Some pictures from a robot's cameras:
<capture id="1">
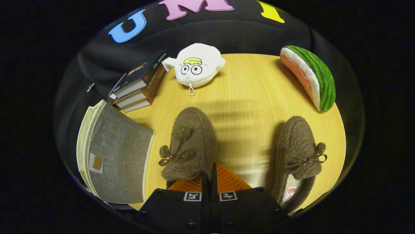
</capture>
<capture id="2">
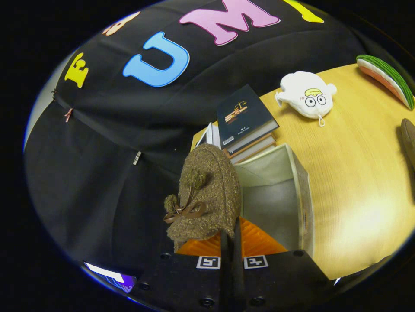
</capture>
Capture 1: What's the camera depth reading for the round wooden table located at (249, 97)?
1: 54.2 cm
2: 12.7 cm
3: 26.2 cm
3
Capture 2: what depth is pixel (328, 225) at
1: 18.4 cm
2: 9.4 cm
1
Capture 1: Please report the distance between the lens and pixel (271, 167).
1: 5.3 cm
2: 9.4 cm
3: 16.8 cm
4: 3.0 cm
3
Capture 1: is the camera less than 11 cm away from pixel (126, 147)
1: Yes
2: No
2
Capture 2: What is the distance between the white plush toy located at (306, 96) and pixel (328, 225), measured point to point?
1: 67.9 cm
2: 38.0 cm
2
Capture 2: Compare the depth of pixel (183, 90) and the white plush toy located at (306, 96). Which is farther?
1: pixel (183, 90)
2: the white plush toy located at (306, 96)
1
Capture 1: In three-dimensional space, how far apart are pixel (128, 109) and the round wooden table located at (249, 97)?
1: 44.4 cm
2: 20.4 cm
1
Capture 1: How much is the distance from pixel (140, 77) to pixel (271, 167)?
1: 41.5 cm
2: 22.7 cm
1
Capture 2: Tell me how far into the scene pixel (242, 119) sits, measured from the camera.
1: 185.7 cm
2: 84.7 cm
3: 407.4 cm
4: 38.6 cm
4
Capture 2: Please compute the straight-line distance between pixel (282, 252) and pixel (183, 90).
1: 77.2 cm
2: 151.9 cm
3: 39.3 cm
1
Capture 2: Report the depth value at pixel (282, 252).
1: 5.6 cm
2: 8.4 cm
1
